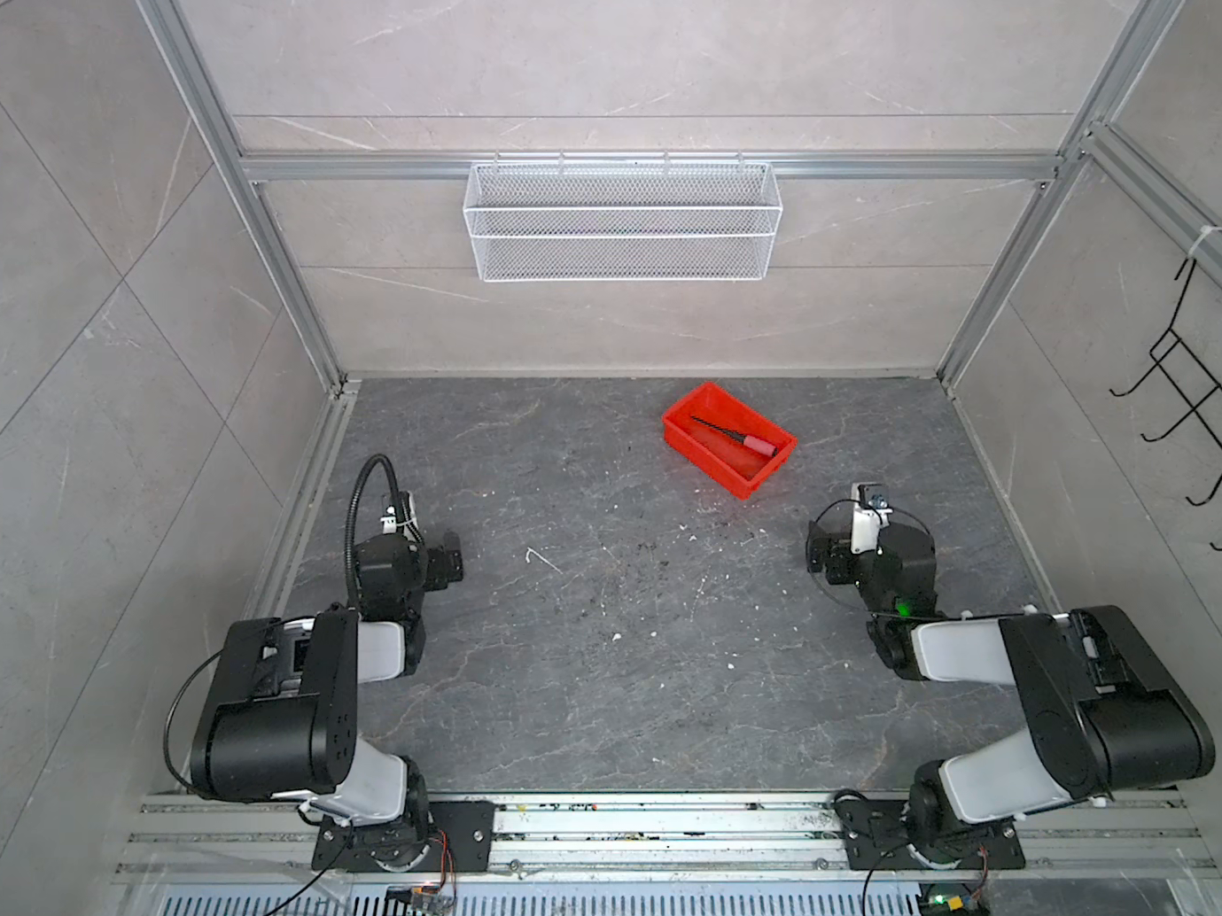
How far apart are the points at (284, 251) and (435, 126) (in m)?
0.340
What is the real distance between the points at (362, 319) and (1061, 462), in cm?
118.6
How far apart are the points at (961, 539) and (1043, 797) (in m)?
0.552
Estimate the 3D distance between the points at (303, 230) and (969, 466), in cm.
117.5
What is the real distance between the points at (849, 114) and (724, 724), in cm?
84.2
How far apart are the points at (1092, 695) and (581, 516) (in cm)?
69.9
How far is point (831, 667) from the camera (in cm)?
88.2
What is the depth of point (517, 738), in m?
0.824
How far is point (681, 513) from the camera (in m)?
1.041
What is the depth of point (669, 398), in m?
1.204
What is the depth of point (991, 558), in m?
0.992
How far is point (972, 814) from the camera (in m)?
0.617
